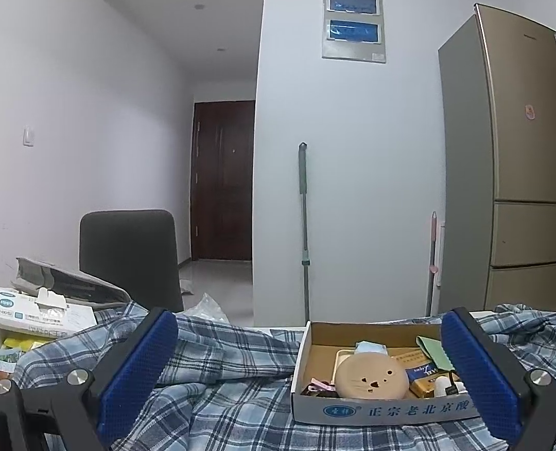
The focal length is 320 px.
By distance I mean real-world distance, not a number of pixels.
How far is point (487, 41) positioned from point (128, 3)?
2.422 meters

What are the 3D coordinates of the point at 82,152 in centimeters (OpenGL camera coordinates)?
(-135.8, 48.3, -183.0)

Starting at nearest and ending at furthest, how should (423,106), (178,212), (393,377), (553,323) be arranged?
(393,377) < (553,323) < (423,106) < (178,212)

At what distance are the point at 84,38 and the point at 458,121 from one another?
2.337 metres

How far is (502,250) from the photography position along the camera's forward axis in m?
0.941

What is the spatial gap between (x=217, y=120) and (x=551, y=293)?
13.317 ft

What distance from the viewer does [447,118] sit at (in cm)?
131.4

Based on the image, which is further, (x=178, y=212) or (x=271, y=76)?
(x=178, y=212)

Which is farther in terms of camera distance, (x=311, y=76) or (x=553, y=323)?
(x=311, y=76)

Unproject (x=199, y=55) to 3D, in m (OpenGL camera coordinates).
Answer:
(-0.914, 1.871, -3.077)

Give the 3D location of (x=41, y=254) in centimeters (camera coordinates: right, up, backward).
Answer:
(-139.0, -17.8, -146.1)

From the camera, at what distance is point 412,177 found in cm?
140.8

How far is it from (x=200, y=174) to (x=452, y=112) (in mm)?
3437

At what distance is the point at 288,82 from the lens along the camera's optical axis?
141.5 cm

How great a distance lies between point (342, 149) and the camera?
1426 mm

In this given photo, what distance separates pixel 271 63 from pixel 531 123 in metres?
1.209

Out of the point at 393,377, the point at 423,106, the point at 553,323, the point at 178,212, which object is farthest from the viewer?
the point at 178,212

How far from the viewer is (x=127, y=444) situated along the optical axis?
20.6 centimetres

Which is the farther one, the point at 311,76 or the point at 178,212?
the point at 178,212

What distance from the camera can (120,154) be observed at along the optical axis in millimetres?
2362

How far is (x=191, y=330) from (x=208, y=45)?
323.1 centimetres

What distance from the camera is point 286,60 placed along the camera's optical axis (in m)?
1.404

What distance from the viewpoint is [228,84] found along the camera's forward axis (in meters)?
3.979
